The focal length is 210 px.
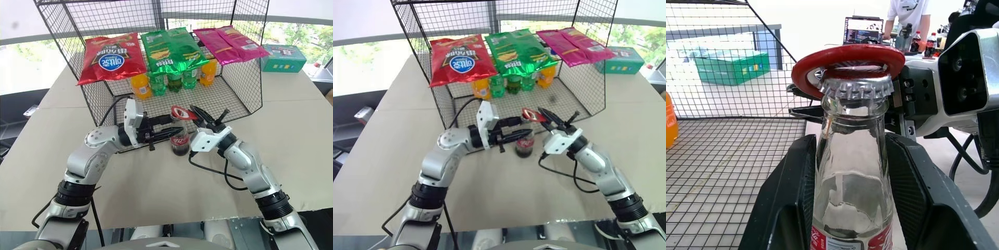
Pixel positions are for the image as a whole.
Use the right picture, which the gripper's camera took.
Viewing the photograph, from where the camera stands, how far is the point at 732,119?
39.1 cm

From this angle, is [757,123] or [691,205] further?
[757,123]

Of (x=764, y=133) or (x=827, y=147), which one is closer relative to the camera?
(x=827, y=147)

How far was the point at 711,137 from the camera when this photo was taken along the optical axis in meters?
0.337

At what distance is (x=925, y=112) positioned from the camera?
142 millimetres

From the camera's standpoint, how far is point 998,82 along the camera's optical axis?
0.099m

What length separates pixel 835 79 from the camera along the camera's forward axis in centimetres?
7.8

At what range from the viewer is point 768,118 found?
15.49 inches

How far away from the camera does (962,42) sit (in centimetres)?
11.4

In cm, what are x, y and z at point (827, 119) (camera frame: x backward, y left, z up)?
(-9.2, 0.3, 0.3)

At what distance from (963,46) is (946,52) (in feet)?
0.042

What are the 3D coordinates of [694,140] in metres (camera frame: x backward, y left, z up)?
(-0.328, 0.227, -0.024)

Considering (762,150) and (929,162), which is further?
(762,150)

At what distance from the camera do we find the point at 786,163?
80 mm

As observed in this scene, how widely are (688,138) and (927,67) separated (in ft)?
1.198

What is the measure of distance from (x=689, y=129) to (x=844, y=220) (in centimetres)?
36.5

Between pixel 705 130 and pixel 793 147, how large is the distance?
33.1 centimetres
